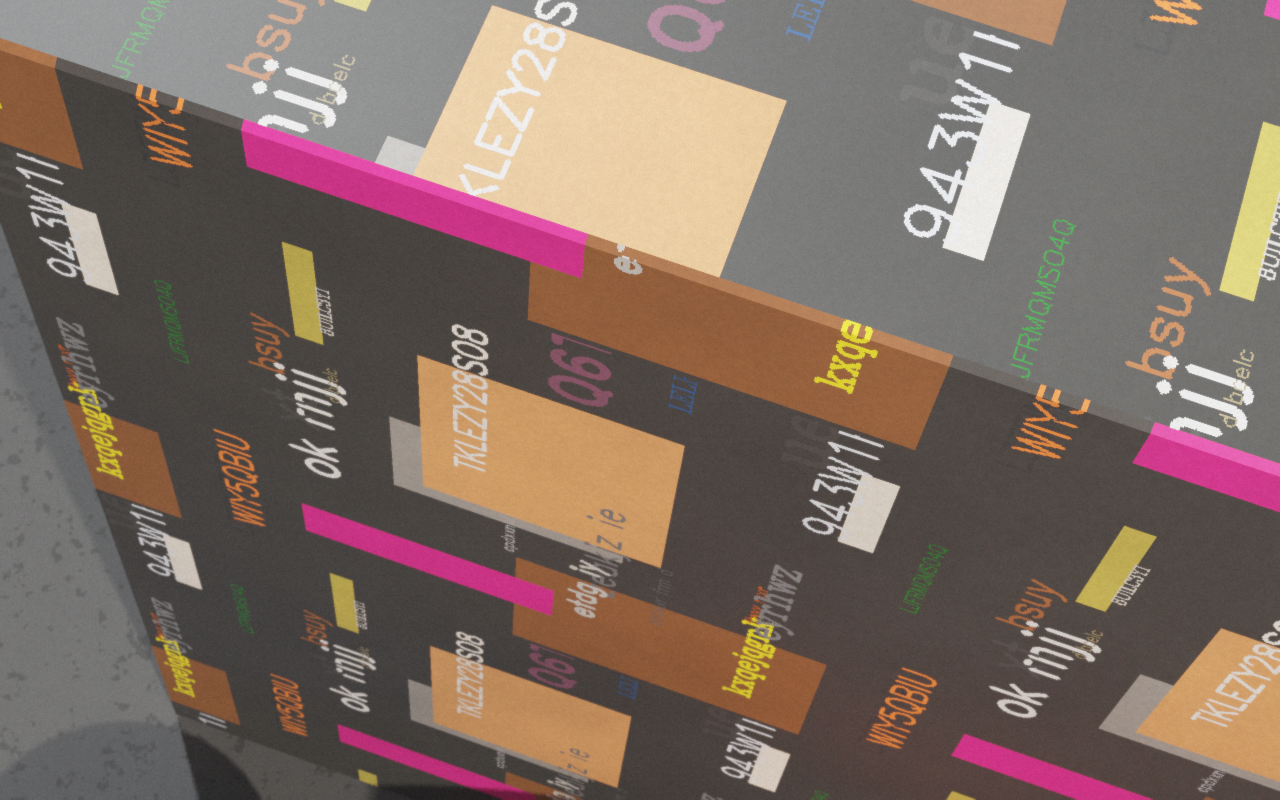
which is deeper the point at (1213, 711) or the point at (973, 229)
the point at (1213, 711)
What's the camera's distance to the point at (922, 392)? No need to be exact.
8 in
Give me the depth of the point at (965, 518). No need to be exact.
9 in
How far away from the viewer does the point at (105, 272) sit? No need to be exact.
10 in
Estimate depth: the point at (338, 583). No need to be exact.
12 in
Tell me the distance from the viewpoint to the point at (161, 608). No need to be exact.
14 in
